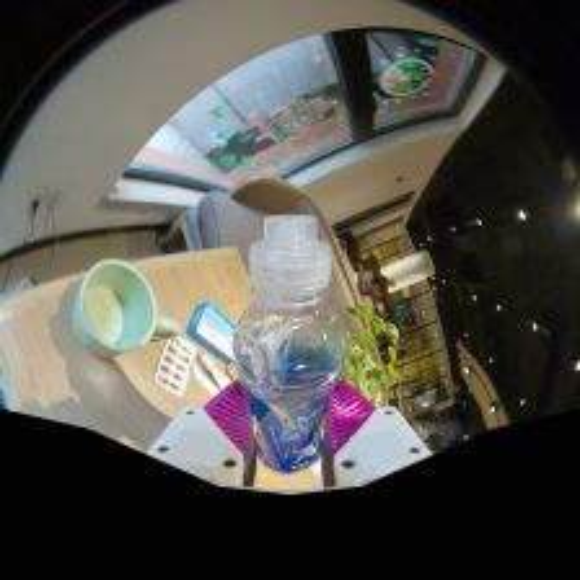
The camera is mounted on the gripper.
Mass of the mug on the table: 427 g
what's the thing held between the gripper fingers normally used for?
Holding drinks
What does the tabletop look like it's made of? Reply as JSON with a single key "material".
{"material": "wood"}
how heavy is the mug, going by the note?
The mug has a mass of 427 g.
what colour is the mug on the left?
Pale green
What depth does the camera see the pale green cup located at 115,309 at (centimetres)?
Approx. 23.2 cm
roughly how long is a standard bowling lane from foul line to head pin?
It's about 18.3 metres (60 feet) from the foul line to the head pin.
